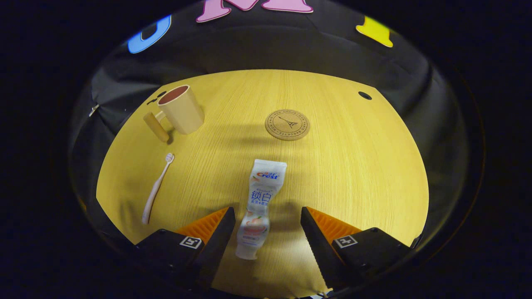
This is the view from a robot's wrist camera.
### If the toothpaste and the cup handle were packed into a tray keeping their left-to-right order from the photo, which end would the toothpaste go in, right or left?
right

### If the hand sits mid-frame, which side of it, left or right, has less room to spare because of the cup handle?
left

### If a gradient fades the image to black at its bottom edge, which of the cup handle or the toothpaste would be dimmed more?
the toothpaste

